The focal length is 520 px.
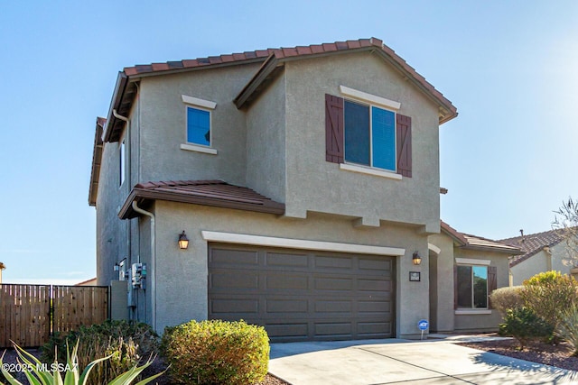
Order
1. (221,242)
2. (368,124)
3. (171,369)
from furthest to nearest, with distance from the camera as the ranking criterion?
(368,124)
(221,242)
(171,369)

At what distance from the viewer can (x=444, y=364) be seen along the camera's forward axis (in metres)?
9.55

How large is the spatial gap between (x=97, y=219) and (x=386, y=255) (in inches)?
584

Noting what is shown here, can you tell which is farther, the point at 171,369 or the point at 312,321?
the point at 312,321

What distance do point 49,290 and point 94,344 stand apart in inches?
248

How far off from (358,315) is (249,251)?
3418 millimetres

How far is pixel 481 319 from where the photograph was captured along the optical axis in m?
17.0

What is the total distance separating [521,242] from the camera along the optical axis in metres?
31.4

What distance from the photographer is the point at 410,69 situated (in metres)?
13.4

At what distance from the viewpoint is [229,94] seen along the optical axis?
1359 centimetres

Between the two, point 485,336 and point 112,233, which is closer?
point 485,336

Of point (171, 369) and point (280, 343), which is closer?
point (171, 369)

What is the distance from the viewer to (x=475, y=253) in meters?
17.2

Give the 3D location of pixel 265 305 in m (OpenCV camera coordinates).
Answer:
(-0.50, 2.44, 11.23)

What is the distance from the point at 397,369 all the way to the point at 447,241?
8039 millimetres

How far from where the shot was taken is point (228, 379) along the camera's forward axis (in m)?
7.14

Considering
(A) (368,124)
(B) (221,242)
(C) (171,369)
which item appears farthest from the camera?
(A) (368,124)

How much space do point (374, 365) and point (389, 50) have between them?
308 inches

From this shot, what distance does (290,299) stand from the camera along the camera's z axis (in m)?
11.6

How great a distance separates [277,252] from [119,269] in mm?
5790

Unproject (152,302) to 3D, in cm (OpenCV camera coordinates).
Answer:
(-262, 211, 994)

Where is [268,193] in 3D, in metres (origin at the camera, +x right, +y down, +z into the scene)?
(-0.47, 0.02, 11.98)

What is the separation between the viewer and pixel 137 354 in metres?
7.24
